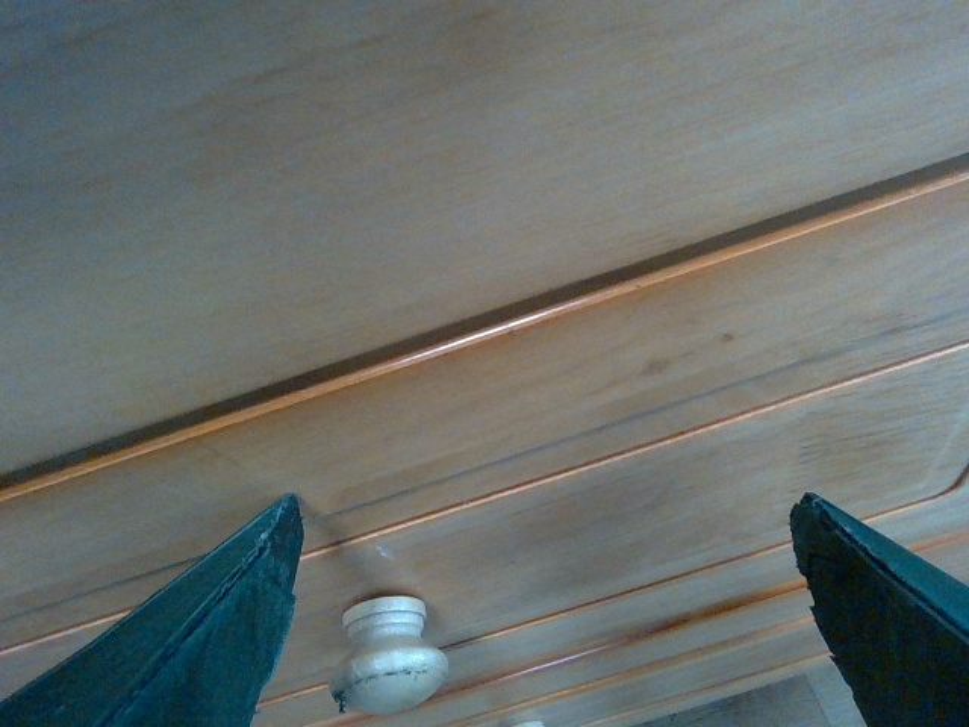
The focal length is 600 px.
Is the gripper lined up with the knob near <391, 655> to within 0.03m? nope
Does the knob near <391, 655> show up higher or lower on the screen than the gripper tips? lower
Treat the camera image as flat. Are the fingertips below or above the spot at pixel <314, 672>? above
